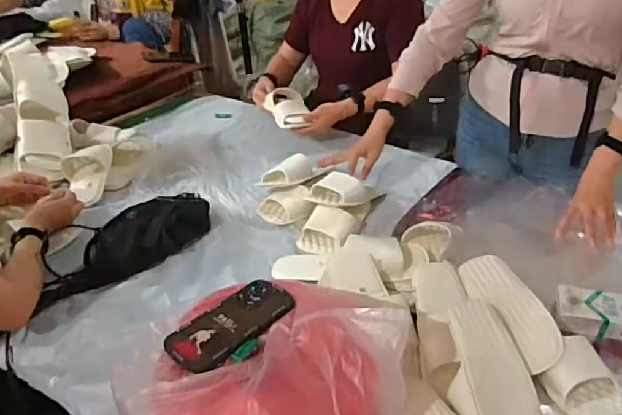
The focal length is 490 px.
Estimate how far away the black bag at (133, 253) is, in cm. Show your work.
Endpoints: (40, 296), (209, 210)
True span ≈ 35.7 cm
Span in the image = √((209 − 40)² + (296 − 210)²) = 190 px
Distance from the camera = focal length × true span / span in the image = 490 × 35.7 / 190 = 92.1 cm
